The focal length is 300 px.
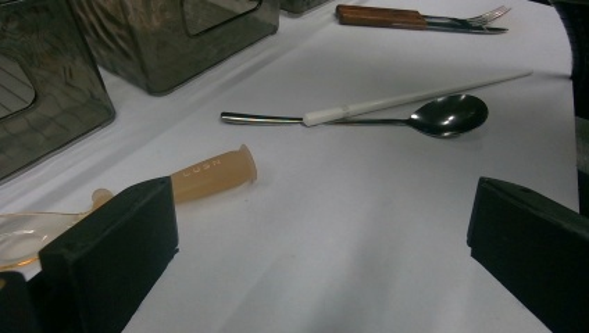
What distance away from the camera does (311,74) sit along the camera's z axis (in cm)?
25.5

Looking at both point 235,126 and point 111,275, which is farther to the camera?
point 235,126

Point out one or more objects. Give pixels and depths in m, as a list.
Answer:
- spoon (446, 114): 0.210 m

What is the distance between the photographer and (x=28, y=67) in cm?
14.2

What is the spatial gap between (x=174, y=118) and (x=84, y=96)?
5.1 cm

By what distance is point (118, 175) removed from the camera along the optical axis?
0.168m

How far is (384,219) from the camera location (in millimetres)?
167

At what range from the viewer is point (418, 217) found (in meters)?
0.170

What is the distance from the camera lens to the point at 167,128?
19.6cm

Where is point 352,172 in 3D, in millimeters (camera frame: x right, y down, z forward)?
(36, 4, 187)

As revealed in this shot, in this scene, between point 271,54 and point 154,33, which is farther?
point 271,54

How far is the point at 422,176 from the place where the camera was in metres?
0.191

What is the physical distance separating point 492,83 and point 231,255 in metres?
0.276

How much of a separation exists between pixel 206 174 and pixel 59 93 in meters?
0.090

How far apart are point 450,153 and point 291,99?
4.75 inches

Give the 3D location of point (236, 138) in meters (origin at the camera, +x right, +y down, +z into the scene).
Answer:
(-0.038, -0.019, 0.197)

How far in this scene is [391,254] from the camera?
0.154 m

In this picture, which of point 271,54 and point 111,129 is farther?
point 271,54
